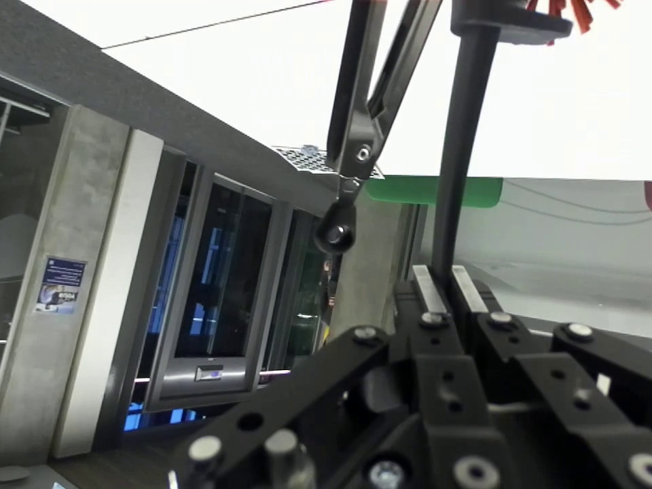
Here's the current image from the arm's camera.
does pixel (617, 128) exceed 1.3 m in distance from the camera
no
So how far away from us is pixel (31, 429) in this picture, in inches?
148.1 in
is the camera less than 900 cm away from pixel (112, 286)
yes
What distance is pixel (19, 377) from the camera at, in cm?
364.6 cm
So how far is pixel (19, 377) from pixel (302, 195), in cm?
334.6 cm
